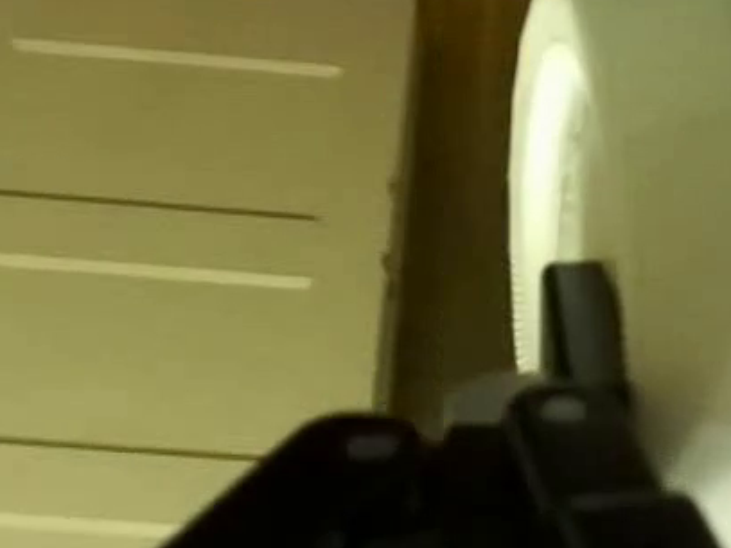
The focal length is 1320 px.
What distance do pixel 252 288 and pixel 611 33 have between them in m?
1.75

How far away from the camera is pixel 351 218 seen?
1.92m

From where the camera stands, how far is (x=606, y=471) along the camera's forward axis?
0.380ft

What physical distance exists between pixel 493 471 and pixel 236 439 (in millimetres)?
1710

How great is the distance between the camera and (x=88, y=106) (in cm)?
203.8

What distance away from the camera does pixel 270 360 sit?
6.076 feet

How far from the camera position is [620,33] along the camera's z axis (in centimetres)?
15.3

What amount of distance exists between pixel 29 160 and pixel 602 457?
1.97 metres

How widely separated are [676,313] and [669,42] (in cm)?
3.2

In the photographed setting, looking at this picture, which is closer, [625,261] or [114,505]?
[625,261]

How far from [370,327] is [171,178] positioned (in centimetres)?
38.5

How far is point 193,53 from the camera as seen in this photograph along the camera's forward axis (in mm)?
2058

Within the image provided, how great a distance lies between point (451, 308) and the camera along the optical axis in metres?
2.29

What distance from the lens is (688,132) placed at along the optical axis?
142 millimetres

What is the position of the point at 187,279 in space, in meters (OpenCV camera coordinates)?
(-0.249, 0.006, 1.908)

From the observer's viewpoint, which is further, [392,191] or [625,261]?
[392,191]

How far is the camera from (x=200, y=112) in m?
2.01

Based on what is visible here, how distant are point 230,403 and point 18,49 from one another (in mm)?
691

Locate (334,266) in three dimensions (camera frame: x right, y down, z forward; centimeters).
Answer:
(-4.1, -1.2, 189.0)

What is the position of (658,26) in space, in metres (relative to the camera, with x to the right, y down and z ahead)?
(0.034, -0.029, 0.149)
